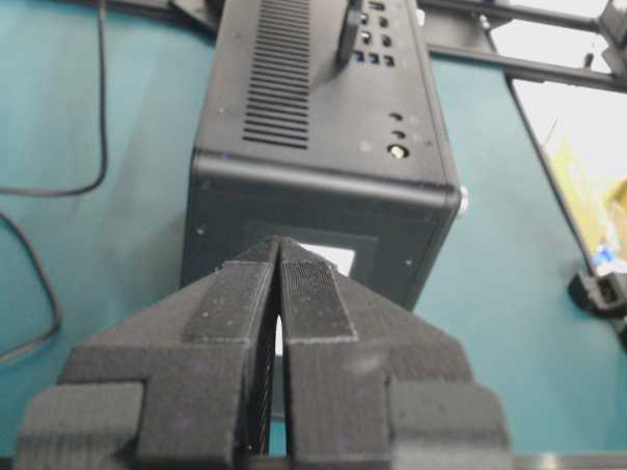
Is the spot at pixel (173, 79) in front of the spot at pixel (315, 206), as seen from the camera? Answer yes or no.
no

Is the spot at pixel (617, 304) in front of the spot at pixel (272, 136), as seen from the camera? Answer yes or no.
no

Is the spot at pixel (370, 55) in front of the spot at pixel (346, 242), as seen from the camera? Answer yes or no.
no

Estimate how far from the lens the spot at pixel (390, 256) is. No need to be exact.
about 31 cm

